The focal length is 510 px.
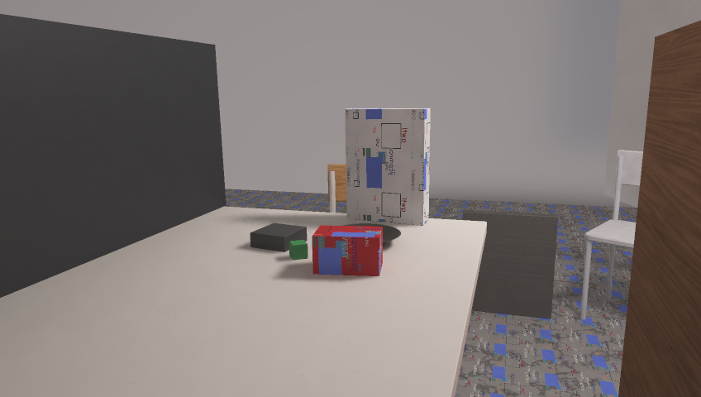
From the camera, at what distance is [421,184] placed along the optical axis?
3.952 ft

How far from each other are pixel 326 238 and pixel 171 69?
0.63 metres

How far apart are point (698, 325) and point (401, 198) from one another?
64.4cm

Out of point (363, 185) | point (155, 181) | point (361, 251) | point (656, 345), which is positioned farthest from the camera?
point (363, 185)

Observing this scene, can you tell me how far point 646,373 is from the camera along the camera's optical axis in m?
1.02

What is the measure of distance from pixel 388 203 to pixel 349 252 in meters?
0.38

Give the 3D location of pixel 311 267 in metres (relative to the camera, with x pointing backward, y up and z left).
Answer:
(-0.948, -0.128, 0.073)

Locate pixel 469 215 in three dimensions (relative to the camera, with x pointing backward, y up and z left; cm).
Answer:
(-269.9, -9.0, -63.2)

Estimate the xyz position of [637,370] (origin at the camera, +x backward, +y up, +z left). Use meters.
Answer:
(-1.089, -0.366, -0.613)

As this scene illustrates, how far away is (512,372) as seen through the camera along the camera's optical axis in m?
2.19

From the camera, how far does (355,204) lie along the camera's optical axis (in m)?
1.28

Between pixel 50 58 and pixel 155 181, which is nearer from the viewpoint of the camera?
pixel 50 58

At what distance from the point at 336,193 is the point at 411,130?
4.244 ft

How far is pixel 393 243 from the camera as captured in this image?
1087mm

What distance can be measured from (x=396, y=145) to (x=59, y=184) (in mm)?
706

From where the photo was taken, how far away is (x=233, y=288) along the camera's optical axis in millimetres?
854

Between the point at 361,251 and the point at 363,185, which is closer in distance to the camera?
the point at 361,251

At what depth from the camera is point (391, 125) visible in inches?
47.49

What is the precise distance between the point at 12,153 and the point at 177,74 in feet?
1.57

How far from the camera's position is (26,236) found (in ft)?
2.86

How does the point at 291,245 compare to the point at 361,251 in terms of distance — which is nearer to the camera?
the point at 361,251

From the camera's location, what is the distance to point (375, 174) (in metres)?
1.25

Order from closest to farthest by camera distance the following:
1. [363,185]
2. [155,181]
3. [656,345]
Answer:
[656,345] < [155,181] < [363,185]
